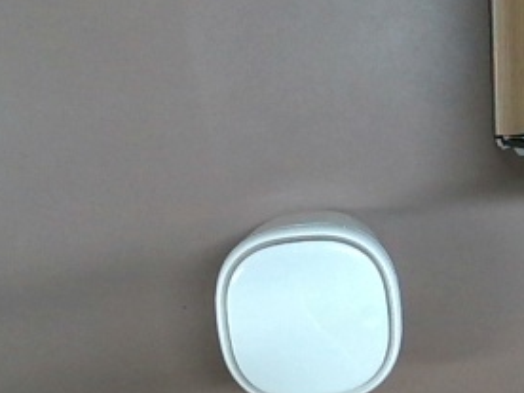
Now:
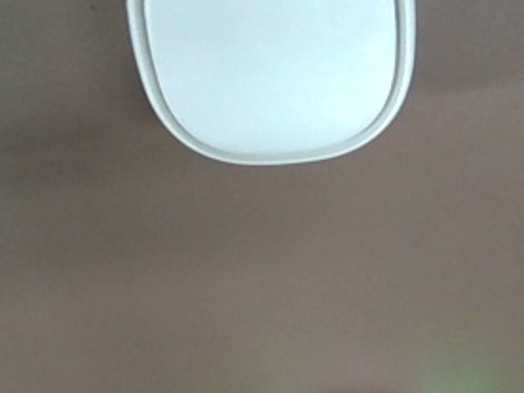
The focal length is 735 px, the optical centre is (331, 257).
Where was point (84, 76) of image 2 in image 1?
[173, 355]
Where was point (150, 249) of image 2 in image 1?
out of view
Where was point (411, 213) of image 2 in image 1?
out of view
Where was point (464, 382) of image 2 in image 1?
out of view
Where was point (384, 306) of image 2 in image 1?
out of view
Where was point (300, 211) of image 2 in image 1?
out of view
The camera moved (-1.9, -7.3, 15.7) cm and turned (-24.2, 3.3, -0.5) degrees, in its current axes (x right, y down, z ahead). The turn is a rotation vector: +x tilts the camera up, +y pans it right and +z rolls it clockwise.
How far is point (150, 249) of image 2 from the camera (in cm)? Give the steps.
Same point in image 1: out of view, so can't triangulate
Depth by eye ≈ 57.1 cm
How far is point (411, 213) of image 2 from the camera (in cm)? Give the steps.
Same point in image 1: out of view, so can't triangulate
Depth by eye ≈ 55.8 cm
